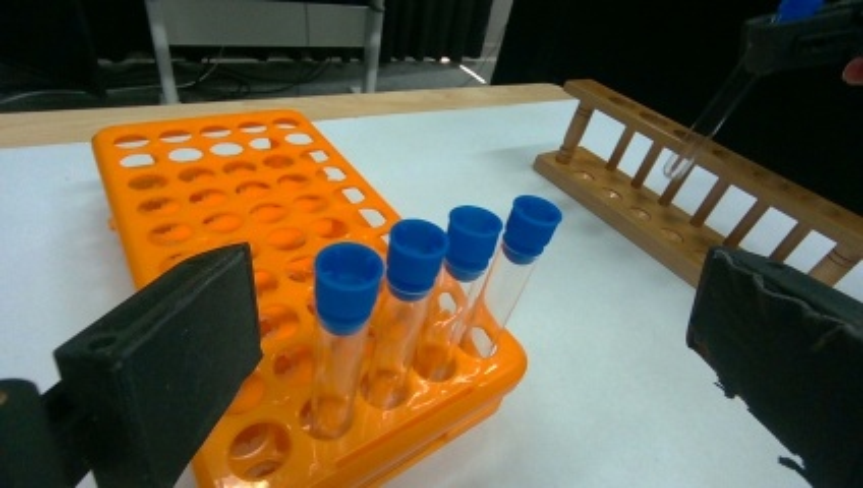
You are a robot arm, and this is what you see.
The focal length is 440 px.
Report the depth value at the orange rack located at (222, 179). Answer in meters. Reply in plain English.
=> The orange rack located at (222, 179) sits about 0.236 metres away.
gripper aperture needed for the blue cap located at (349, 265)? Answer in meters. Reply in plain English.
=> About 0.014 metres across.
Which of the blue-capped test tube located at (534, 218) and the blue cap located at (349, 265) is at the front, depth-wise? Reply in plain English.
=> The blue cap sits closer.
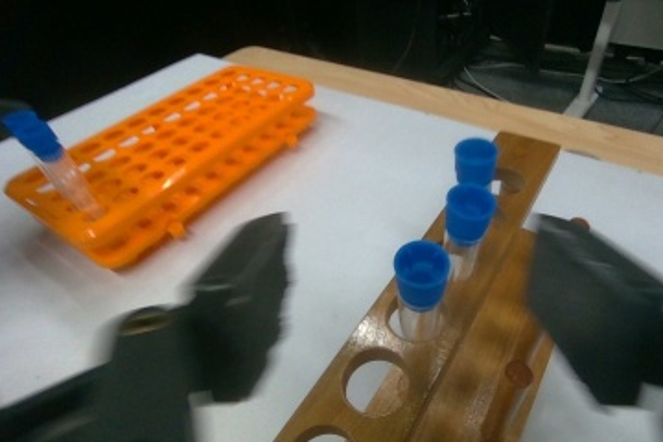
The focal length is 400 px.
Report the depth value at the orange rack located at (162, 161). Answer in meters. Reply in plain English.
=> The orange rack located at (162, 161) sits about 0.311 metres away.
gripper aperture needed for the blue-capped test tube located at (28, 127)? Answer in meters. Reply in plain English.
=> About 0.016 metres across.
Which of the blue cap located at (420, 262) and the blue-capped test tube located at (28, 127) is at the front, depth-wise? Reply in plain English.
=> The blue cap sits closer.
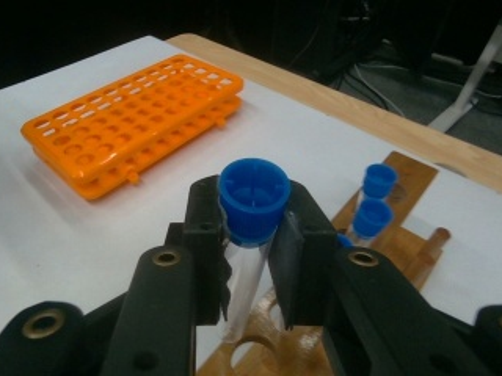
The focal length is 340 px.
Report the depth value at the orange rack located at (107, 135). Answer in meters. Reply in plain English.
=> The orange rack located at (107, 135) sits about 0.352 metres away.
